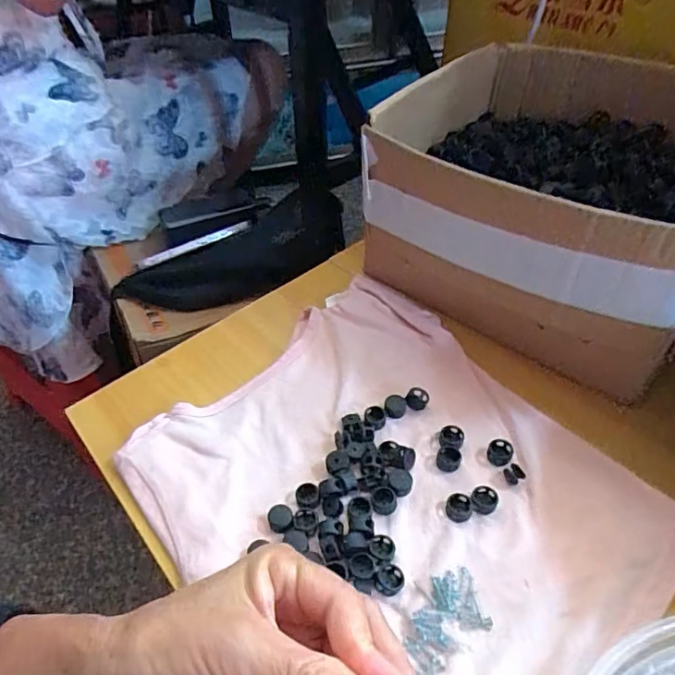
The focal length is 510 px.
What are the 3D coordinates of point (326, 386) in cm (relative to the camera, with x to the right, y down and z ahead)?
(-1.1, 4.4, 42.9)

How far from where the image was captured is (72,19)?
651mm

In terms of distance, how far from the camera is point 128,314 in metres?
0.582

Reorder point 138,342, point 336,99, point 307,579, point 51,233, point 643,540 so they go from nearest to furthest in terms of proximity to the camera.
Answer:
point 307,579
point 643,540
point 138,342
point 51,233
point 336,99

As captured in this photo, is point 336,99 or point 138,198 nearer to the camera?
point 138,198

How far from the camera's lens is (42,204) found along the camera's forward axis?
632 millimetres

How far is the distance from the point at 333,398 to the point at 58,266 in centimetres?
49.3

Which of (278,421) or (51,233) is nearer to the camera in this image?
(278,421)

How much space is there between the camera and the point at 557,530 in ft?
1.090

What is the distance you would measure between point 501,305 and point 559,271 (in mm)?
66

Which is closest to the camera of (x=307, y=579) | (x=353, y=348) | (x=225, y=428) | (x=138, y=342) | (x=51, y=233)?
(x=307, y=579)

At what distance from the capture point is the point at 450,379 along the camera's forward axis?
0.416 meters

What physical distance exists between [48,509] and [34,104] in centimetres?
69.2

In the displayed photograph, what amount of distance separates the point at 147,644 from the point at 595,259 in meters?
0.331

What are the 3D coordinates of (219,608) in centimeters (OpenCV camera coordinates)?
(-4.9, 11.3, 19.9)

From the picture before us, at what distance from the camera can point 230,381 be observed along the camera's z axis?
0.435m

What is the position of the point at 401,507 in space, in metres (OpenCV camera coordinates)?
(0.043, 0.119, 0.348)

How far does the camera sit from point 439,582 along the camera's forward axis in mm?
306

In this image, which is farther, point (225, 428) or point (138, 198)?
point (138, 198)

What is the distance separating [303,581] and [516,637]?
15.7cm

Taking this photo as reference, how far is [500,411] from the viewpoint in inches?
15.51

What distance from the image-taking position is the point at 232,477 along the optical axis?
36.3 cm

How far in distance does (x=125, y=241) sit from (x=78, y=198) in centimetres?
8.2
